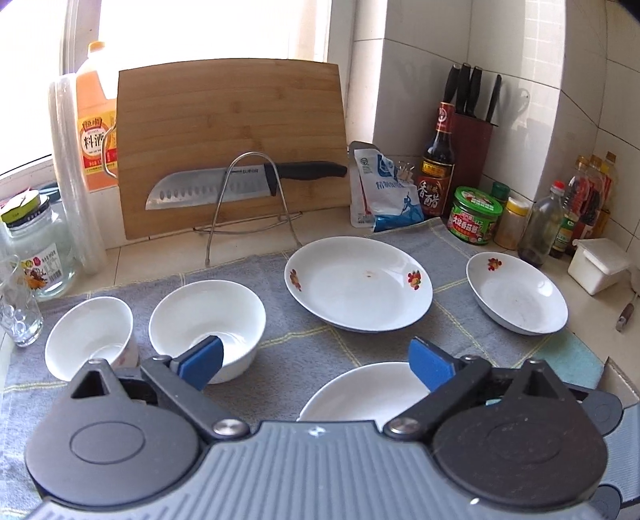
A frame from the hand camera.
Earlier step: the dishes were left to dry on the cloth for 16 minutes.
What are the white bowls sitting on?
They are sitting on a grey-blue cloth spread over the kitchen counter.
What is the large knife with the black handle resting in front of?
The wooden cutting board
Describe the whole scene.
A kitchen counter by a window holds white bowls and dishes laid out on a cloth, with a wooden cutting board and a large knife standing behind them. Bottles, jars, a bag and a knife block are gathered toward the right, against a white tiled wall. Dark grey gripper parts with blue pads fill the bottom of the view.
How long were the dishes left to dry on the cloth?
They were left to dry for 16 minutes.
Report the depth value at the point at 360,284. Report lengths in cm.
39.8 centimeters
